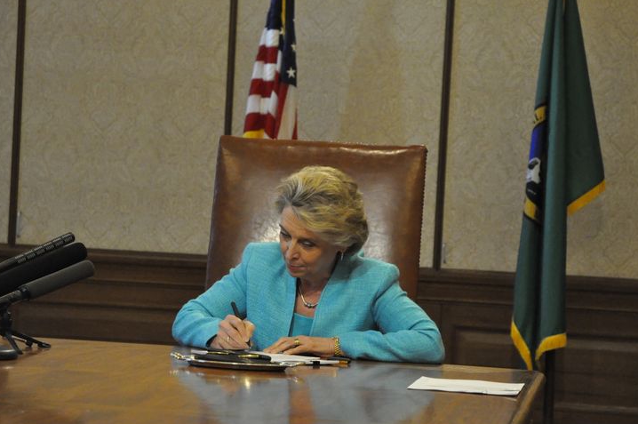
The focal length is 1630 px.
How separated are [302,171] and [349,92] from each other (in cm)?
365

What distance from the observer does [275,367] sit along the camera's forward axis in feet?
11.2

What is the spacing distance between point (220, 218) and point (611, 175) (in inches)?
134

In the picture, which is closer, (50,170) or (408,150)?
(408,150)

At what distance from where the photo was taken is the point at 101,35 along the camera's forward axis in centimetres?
846

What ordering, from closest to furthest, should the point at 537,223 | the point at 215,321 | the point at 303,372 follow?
the point at 303,372
the point at 215,321
the point at 537,223

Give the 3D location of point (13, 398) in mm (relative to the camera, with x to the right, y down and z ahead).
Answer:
(-487, 298, 2593)

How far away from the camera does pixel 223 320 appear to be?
416 cm

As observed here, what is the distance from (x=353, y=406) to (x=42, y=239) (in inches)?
237

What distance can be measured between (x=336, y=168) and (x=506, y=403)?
2.13m

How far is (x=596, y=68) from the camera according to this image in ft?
25.9

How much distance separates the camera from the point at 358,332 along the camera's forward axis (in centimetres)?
413

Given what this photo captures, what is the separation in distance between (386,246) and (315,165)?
1.19 feet

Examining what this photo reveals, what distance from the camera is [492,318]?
786cm

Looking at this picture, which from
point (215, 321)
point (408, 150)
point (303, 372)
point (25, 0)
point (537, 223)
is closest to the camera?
point (303, 372)

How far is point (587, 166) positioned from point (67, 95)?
285cm

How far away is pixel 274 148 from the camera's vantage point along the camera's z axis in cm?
506

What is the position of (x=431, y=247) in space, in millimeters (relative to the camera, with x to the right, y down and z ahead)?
(560, 177, 8088)

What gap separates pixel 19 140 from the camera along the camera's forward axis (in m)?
8.52

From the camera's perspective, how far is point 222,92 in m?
8.32

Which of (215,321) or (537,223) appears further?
(537,223)

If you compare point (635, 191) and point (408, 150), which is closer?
point (408, 150)

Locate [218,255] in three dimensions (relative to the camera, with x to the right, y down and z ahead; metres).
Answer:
(-0.31, 0.13, 4.92)
